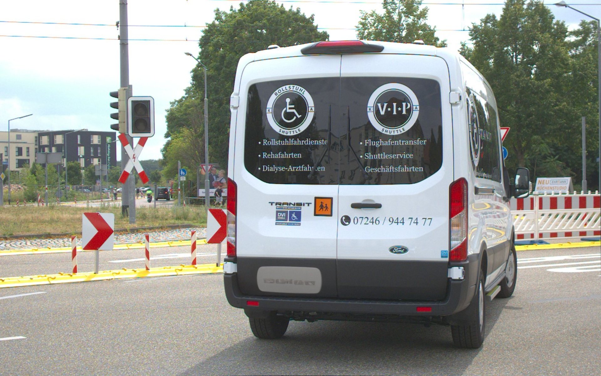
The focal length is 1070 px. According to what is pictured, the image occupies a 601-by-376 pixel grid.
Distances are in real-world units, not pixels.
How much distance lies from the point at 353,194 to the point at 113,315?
12.8 feet

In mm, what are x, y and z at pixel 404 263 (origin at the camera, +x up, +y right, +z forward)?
(-579, 783, 7906)

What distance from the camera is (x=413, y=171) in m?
7.90

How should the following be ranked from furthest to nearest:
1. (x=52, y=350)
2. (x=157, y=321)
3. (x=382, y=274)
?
(x=157, y=321) > (x=52, y=350) > (x=382, y=274)

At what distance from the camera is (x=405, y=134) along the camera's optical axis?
7.98 metres

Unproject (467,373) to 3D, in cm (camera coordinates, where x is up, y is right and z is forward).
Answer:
(-141, 126, 804)

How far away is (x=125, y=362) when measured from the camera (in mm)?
8342

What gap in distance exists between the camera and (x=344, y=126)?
8027 mm

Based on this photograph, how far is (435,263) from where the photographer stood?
7903mm

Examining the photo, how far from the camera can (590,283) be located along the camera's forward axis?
568 inches

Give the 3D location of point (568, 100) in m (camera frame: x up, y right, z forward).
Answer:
(4.49, 14.67, 58.15)

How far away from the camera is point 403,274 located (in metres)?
7.92

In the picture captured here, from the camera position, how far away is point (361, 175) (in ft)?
26.4

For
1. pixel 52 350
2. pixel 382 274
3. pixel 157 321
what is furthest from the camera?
pixel 157 321

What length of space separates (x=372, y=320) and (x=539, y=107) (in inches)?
1925

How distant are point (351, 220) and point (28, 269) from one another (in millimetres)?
8996

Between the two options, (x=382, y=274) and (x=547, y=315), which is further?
(x=547, y=315)

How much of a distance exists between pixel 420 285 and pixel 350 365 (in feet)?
3.11

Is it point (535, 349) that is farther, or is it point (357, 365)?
point (535, 349)

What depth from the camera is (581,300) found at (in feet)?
41.0

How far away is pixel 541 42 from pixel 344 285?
49088 millimetres

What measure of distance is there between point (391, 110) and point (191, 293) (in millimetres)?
5543
